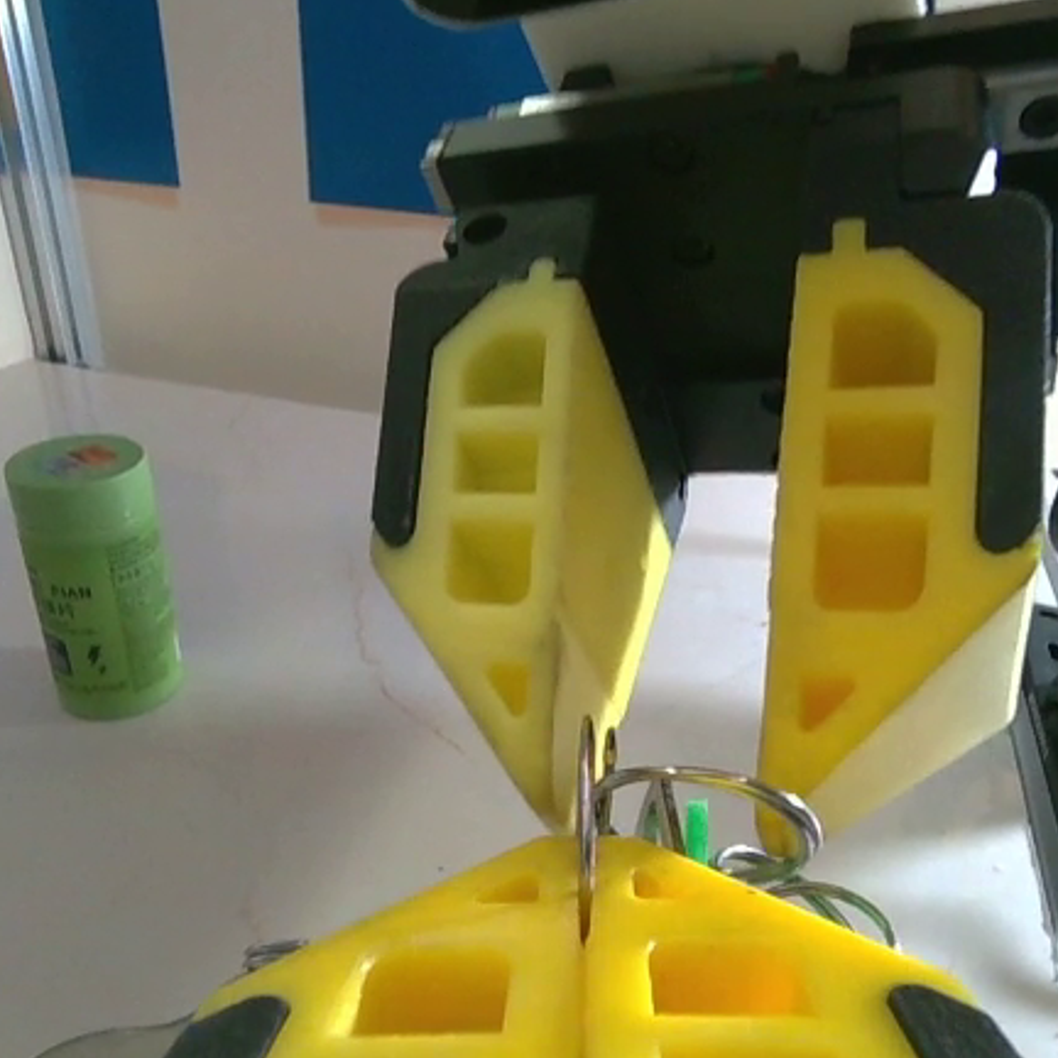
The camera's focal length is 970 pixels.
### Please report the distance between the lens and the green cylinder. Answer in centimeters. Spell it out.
thirty-five centimetres

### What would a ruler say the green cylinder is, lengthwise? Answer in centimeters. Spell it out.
eleven centimetres

